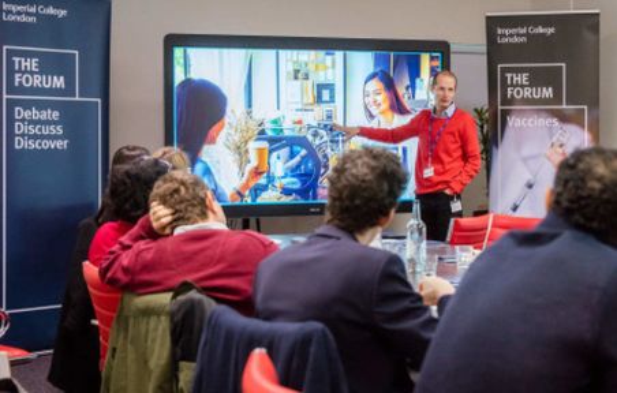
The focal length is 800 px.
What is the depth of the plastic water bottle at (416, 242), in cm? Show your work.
Endpoints: (415, 199), (415, 285)
Actual size ≈ 33.8 cm
Apparent size = 285 − 199 = 86 px
Distance = focal length × actual size / apparent size = 800 × 33.8 / 86 = 314.4 cm
